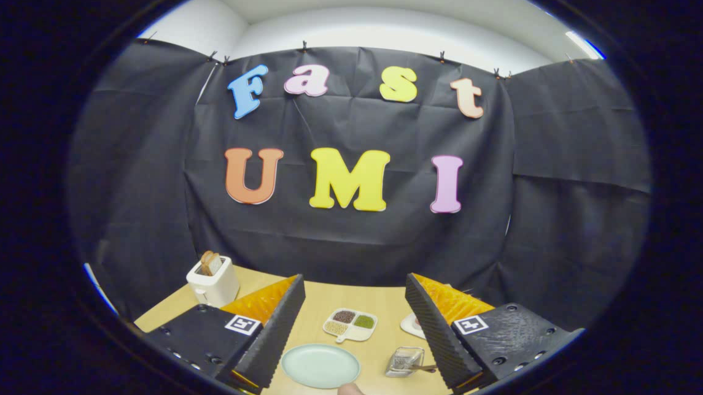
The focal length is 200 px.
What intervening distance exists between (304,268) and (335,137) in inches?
28.37

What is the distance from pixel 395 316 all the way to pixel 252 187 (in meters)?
0.87

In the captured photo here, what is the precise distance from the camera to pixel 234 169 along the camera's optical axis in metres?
0.83

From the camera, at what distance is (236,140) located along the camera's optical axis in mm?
824

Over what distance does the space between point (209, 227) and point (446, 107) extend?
140.9 centimetres

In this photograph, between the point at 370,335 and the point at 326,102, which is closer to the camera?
the point at 370,335

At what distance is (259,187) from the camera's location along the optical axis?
0.84 m

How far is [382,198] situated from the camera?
86.9 centimetres

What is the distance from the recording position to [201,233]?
2.677 ft

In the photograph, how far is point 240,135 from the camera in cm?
82.3

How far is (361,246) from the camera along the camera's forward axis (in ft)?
2.89

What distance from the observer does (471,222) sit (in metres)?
0.85

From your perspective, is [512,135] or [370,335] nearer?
[370,335]

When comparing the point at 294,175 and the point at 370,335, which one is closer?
the point at 370,335

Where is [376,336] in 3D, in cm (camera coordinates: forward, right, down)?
(47.2, 6.9, 51.2)

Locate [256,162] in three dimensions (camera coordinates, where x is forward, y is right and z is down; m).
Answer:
(0.837, -0.444, -0.185)

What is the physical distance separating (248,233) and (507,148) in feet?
4.65
